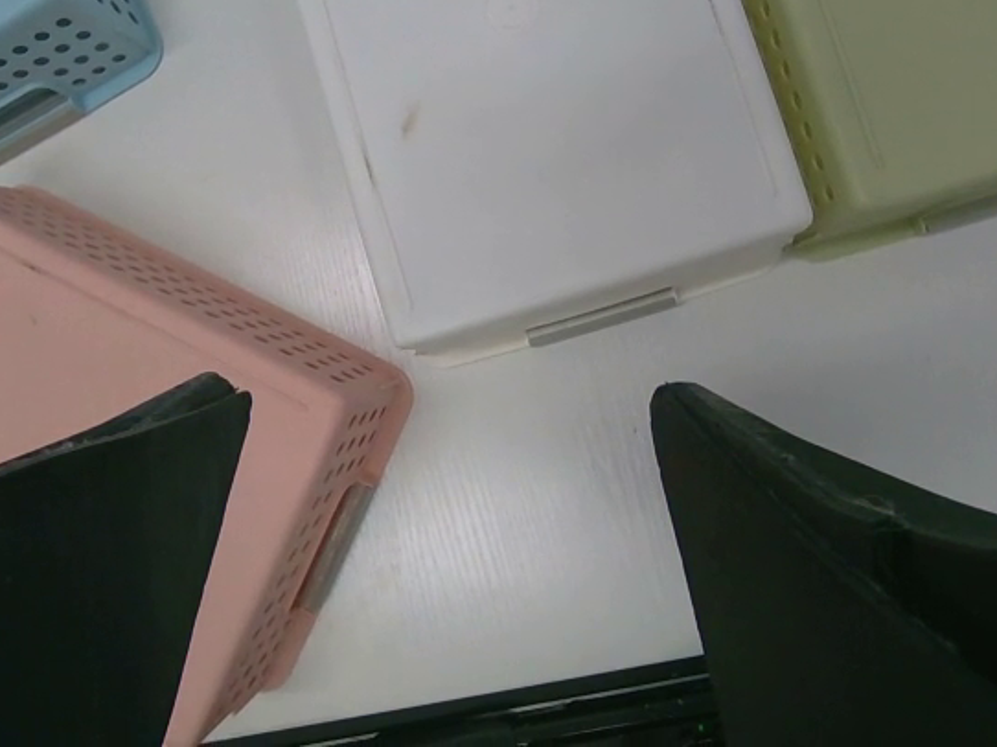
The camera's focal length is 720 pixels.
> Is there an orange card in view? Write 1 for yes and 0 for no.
0
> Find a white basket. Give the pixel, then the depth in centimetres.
(536, 102), 32.2 cm
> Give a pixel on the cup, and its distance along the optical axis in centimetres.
Not in frame.
